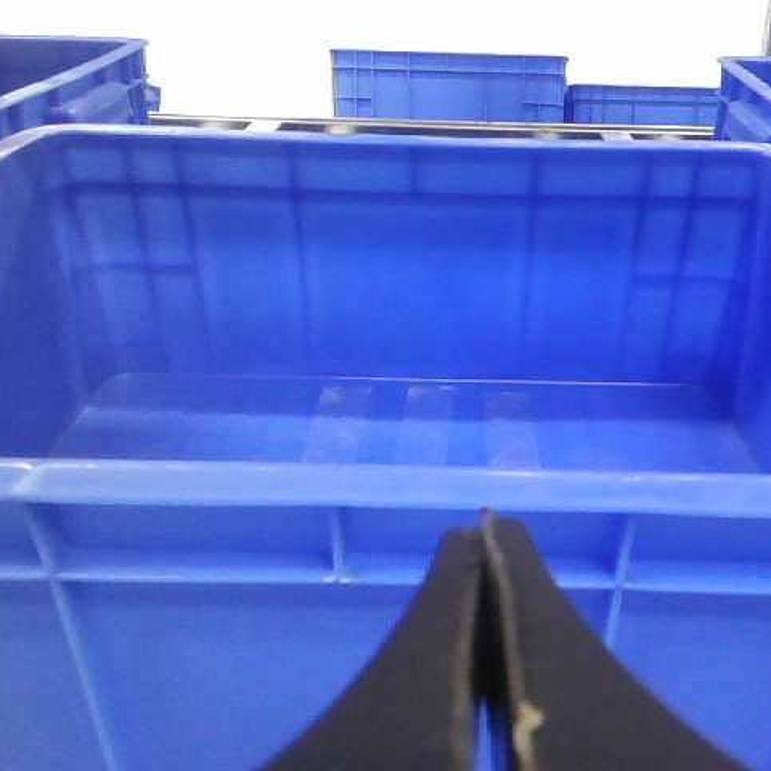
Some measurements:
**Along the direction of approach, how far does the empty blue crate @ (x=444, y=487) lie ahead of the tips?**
roughly 5.5 centimeters

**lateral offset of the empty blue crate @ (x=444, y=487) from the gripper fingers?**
left: 0.8 centimeters

